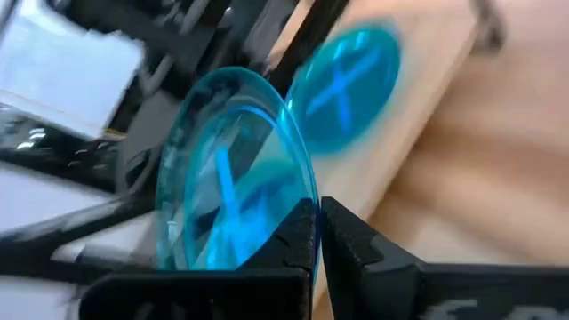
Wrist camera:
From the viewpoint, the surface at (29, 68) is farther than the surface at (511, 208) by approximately 200.7 centimeters.
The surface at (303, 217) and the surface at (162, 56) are 42.2 centimeters apart.
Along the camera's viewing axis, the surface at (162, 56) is 42.1 centimeters out.
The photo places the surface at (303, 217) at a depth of 8.5 centimeters.
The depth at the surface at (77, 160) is 265.9 centimeters.
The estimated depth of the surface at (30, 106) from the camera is 229.2 centimeters.
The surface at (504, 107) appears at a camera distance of 22.7 centimeters.
